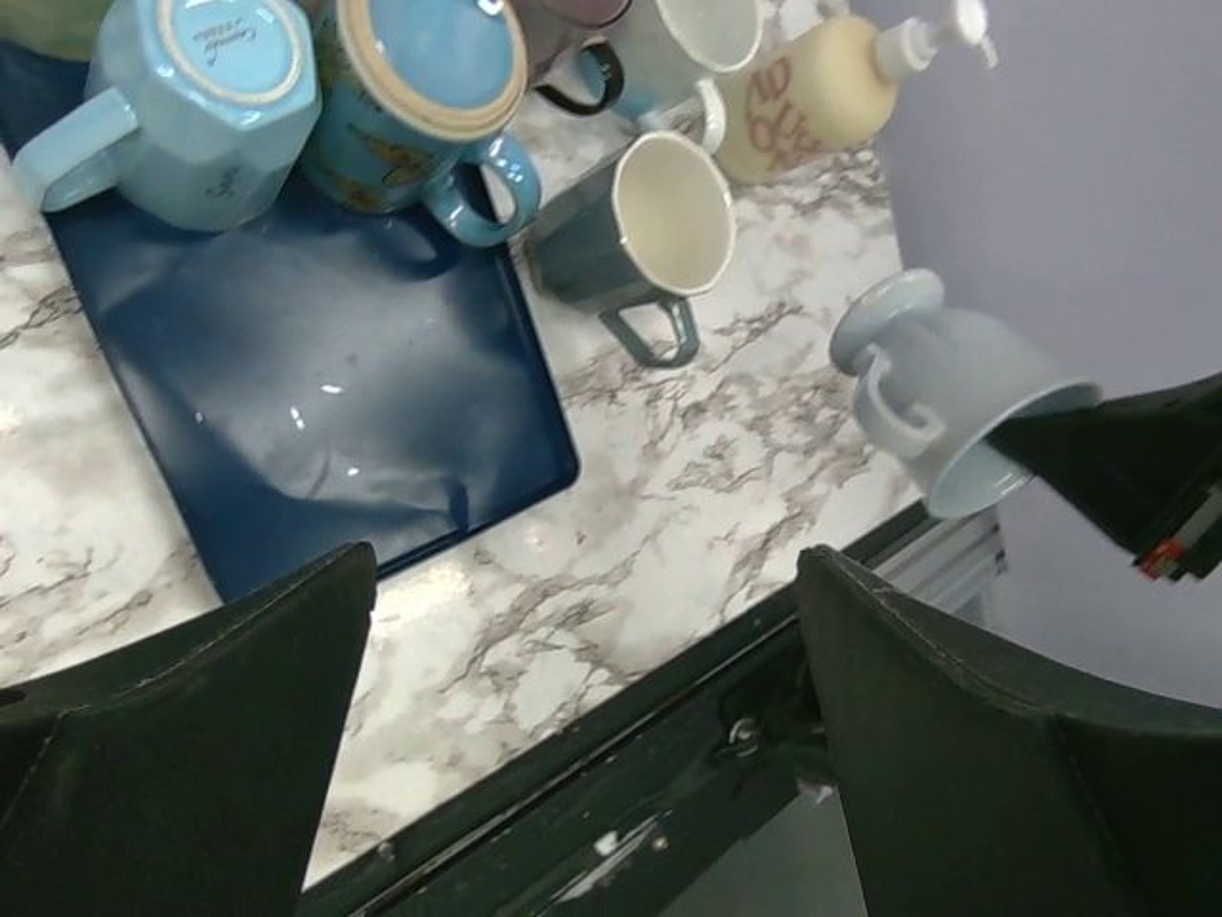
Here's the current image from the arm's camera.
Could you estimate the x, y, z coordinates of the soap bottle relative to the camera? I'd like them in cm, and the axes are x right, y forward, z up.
[13.0, 46.7, 23.5]
